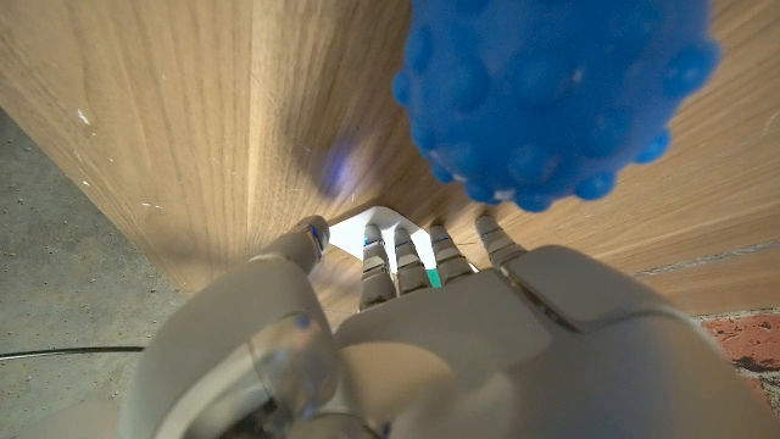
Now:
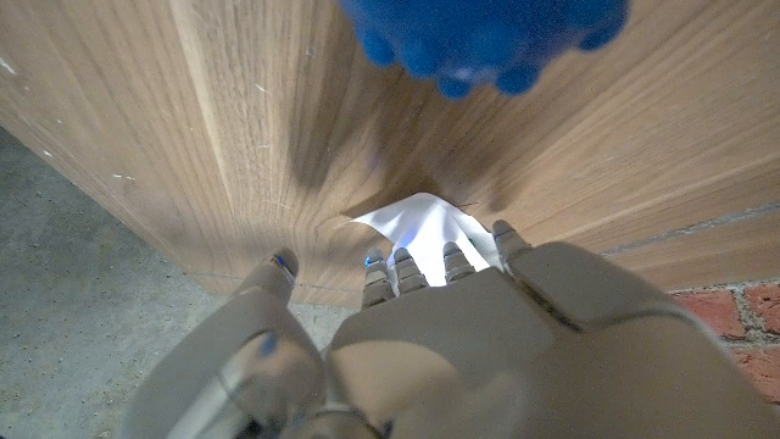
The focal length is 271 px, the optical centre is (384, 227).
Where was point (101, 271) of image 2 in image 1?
[82, 283]
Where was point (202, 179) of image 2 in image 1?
[228, 211]
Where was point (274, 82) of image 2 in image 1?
[320, 146]
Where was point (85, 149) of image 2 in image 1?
[126, 182]
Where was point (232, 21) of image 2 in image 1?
[297, 104]
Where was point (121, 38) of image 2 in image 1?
[199, 108]
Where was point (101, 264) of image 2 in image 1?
[82, 276]
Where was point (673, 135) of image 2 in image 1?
[638, 202]
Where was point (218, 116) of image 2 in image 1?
[262, 165]
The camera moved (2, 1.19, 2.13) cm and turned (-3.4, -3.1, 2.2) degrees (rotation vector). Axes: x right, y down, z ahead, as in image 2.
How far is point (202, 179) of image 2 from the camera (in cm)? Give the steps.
Same point in image 1: (228, 211)
Lens distortion: small
Without the rotation = (228, 211) rotated by (3.4, 3.1, -2.2) degrees = (246, 201)
Shift in x = 246 - 202 = 44 px
Pixels from centre = 246 - 384 = -138 px
Depth = (focal length * move right - pixels from centre * move ahead) / shift = (271 * 2 - (-138) * 2.13) / 44 = (542 - (-293.94)) / 44 = 835.94 / 44 = 19.0 cm
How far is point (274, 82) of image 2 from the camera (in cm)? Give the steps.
Same point in image 1: (320, 146)
Lens distortion: small, but non-square pixels can throw off triangulation
Estimated depth ~ 11.6 cm
